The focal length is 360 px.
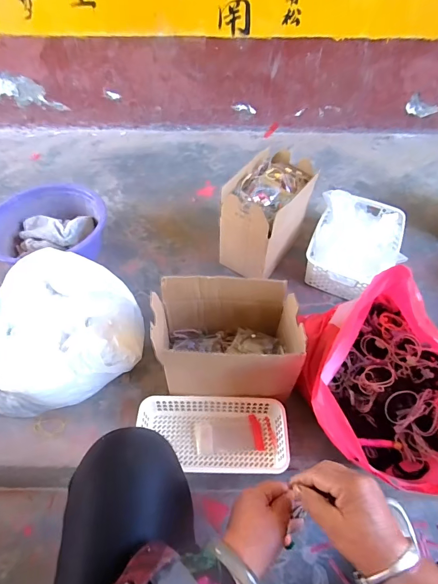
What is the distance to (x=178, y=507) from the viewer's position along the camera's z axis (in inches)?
17.48

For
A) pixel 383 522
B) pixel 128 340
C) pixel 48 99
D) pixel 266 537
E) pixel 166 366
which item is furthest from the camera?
pixel 48 99

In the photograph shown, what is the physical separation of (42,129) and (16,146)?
0.148m

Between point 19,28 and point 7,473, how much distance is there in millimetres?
1285

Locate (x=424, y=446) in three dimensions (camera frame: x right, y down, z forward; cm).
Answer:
(33.0, 24.8, 58.5)

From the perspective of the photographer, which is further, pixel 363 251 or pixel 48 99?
pixel 48 99

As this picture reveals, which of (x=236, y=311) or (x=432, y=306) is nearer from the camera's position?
(x=236, y=311)

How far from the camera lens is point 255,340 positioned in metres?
0.724

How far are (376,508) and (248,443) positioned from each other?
356 mm

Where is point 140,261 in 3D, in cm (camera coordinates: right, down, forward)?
(-21.1, -8.1, 97.6)

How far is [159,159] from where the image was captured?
4.239 ft

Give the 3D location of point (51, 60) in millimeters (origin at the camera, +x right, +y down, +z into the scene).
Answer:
(-562, -778, 1225)

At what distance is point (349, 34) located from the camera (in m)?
1.186

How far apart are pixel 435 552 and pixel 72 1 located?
5.567 ft

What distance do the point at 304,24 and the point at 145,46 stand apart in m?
0.515

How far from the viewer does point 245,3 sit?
3.683ft

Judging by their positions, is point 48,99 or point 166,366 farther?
point 48,99

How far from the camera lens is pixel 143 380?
2.481ft

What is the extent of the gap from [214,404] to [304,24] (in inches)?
47.17

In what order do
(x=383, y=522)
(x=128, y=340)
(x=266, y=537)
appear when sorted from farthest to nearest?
1. (x=128, y=340)
2. (x=266, y=537)
3. (x=383, y=522)

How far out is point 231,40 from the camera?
3.895 ft

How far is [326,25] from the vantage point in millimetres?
1166

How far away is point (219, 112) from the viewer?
141.6 centimetres
